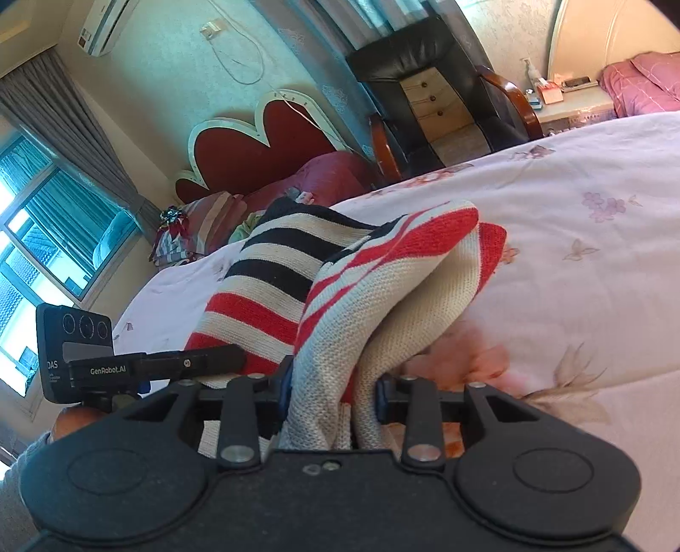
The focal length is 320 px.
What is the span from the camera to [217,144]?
1.844 m

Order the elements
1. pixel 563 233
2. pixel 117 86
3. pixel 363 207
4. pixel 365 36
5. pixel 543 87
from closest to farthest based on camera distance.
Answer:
1. pixel 563 233
2. pixel 363 207
3. pixel 543 87
4. pixel 365 36
5. pixel 117 86

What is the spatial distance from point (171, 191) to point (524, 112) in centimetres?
252.1

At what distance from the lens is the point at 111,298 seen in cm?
186.7

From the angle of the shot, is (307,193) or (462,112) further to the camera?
(307,193)

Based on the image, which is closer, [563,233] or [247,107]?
[563,233]

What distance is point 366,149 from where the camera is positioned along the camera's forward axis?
1572mm

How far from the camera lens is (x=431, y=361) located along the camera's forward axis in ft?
0.745

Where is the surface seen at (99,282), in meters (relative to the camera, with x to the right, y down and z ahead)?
(-1.690, -0.049, 1.826)

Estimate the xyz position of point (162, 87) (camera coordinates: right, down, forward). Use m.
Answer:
(-1.188, -1.400, 1.620)

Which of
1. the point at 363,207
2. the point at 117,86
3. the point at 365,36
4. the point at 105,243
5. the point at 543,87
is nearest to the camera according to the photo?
the point at 363,207

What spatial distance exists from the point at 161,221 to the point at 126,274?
0.489 metres

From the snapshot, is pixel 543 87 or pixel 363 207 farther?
pixel 543 87

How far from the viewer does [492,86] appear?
101.6 cm

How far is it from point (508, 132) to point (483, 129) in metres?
0.122

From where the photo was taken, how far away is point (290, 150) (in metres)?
1.752

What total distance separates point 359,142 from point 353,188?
0.877ft

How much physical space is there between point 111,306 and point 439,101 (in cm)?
234.4

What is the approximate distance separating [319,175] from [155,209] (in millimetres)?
1443

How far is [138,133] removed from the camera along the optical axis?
1.991m

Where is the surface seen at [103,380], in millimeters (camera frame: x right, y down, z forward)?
(-181, 71, 192)

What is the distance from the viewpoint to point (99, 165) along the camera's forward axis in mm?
1773

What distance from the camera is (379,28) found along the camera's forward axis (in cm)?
106.2
